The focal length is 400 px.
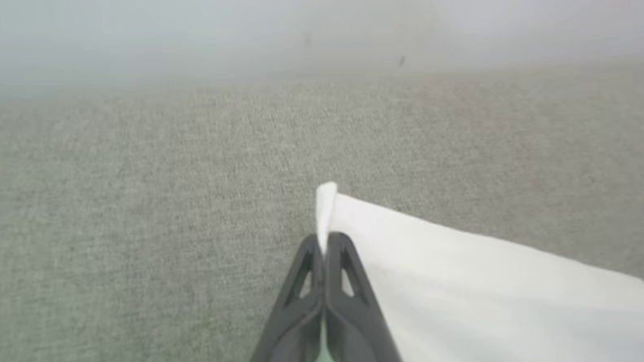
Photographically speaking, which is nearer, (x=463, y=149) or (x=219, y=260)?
(x=219, y=260)

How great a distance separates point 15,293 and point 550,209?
0.18 meters

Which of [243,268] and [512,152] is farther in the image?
[512,152]

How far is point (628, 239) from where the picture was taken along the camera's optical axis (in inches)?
5.73

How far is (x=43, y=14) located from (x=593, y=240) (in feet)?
1.10

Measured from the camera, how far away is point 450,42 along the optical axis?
1.240ft

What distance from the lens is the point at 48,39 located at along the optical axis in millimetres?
276

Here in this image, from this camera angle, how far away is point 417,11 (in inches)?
13.66

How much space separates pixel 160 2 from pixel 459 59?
0.27 metres

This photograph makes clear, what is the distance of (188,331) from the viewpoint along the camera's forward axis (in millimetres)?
102

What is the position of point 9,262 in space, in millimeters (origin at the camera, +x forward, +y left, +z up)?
(110, 92, -23)

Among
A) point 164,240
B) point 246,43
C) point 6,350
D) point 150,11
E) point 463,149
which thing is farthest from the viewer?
point 246,43

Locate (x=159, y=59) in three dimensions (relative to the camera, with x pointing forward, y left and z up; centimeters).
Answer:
(31.2, 12.4, 9.2)

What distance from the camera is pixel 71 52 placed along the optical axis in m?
0.29

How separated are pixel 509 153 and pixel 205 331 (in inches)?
5.55

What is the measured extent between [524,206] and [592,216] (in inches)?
1.14

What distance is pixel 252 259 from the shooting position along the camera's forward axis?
0.12 m

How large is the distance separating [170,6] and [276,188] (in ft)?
0.69

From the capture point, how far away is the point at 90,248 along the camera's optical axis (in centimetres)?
11.5

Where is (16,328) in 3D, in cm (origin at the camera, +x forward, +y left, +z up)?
(9.7, 8.1, -3.9)

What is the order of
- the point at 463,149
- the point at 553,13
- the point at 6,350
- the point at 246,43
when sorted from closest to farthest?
the point at 6,350 < the point at 463,149 < the point at 246,43 < the point at 553,13

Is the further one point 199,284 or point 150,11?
point 150,11

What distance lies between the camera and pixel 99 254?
114 mm
